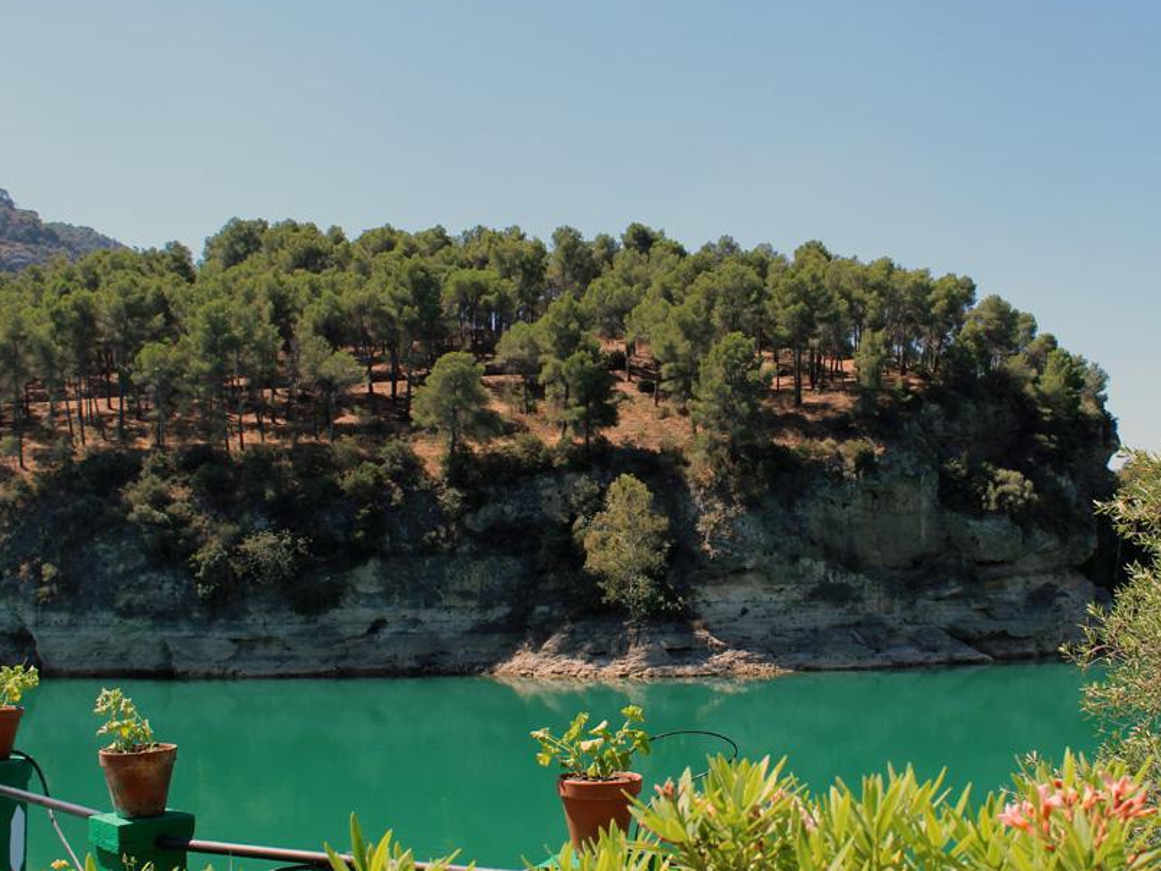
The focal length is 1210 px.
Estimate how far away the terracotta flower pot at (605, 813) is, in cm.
330.9
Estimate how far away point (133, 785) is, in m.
3.525
